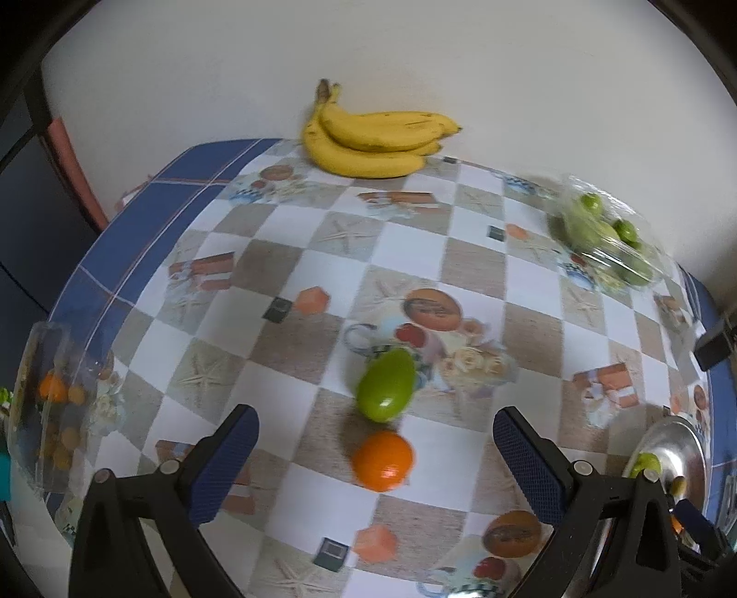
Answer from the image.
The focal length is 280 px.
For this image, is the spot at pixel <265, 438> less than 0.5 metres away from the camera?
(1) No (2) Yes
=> 2
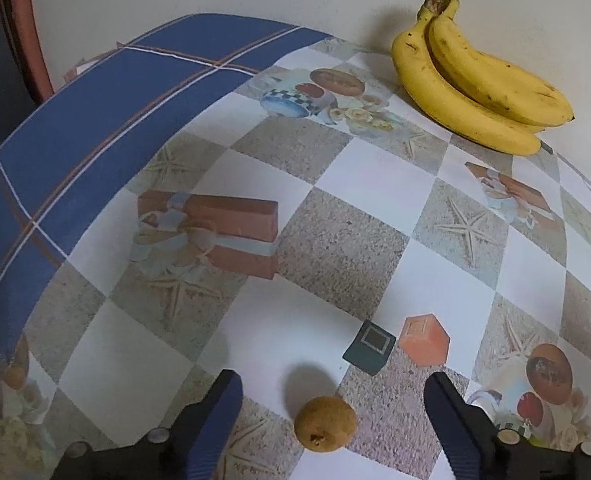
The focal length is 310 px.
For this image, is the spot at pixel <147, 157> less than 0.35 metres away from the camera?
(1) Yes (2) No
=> 1
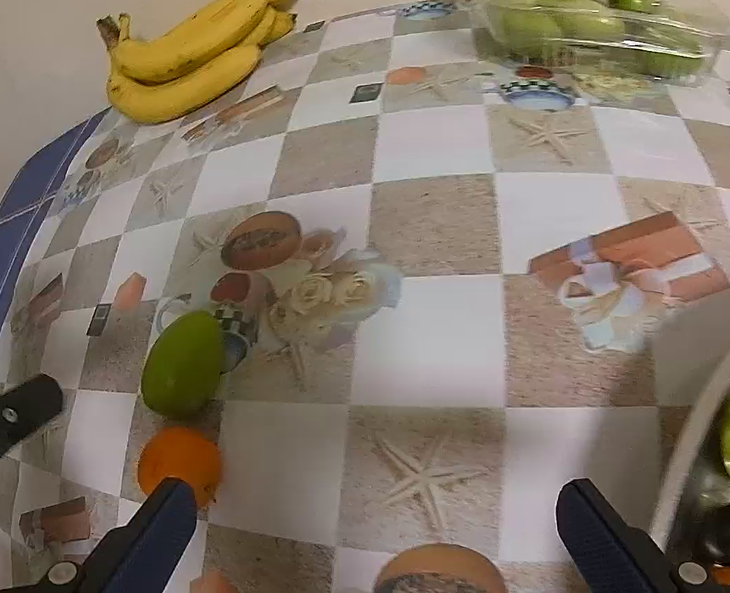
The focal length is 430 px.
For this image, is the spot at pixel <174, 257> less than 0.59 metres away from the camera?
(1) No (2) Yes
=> 2
